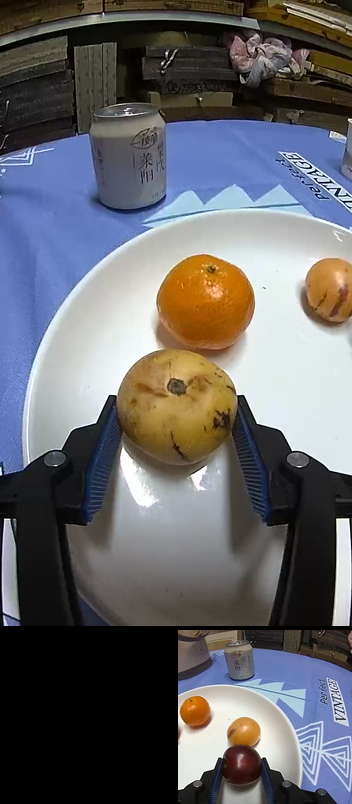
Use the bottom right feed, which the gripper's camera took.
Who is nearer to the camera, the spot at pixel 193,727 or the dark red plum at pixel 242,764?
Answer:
The dark red plum at pixel 242,764 is closer.
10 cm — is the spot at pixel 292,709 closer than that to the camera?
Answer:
no
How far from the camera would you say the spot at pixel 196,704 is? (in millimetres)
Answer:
It's about 148 mm away.
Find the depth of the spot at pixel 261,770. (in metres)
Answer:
0.103 m or so.
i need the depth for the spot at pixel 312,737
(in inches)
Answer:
That's 6.8 in.
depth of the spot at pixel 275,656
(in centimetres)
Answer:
38.9 cm.
